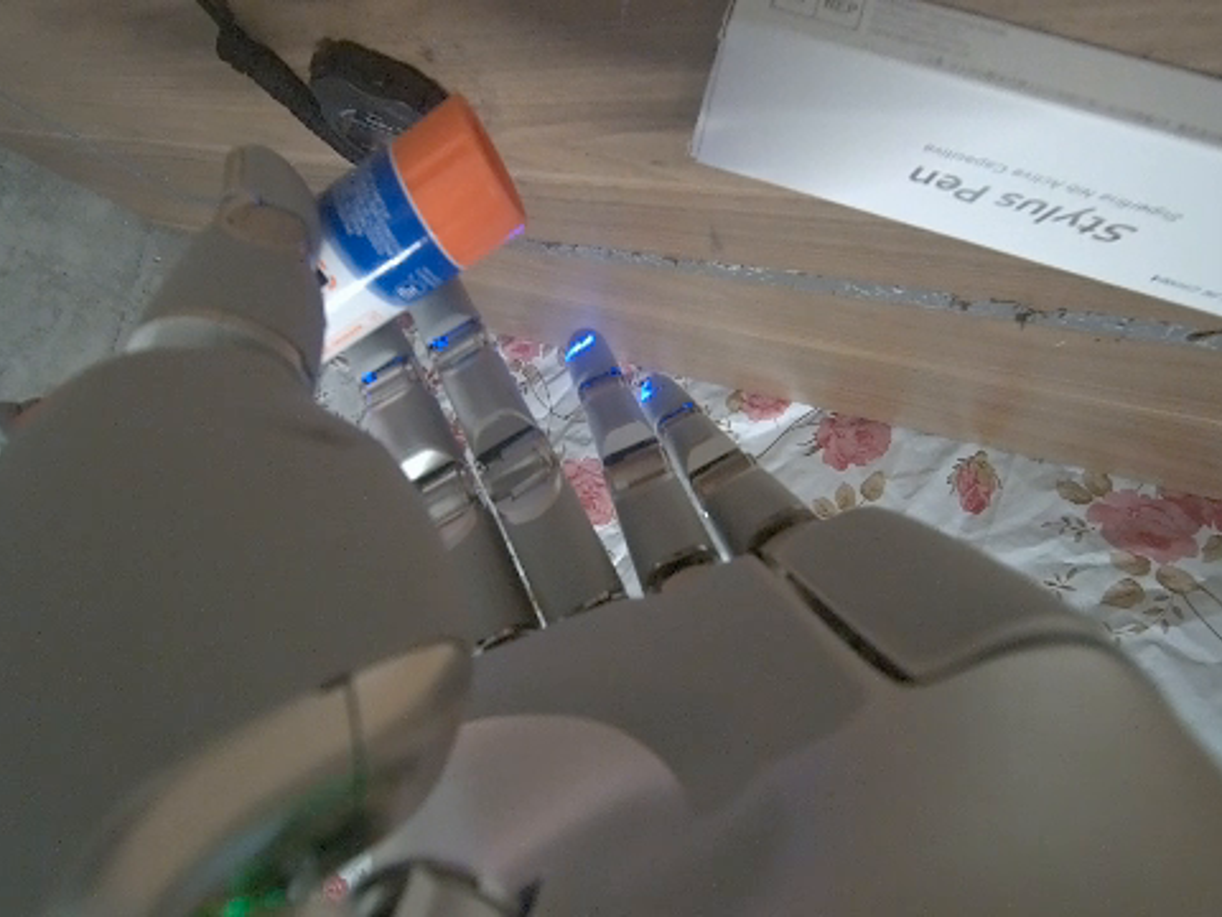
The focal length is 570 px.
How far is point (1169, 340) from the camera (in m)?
0.233
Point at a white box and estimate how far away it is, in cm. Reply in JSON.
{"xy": [1159, 179], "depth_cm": 14.0}
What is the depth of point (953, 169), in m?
0.158
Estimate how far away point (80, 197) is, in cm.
64.7
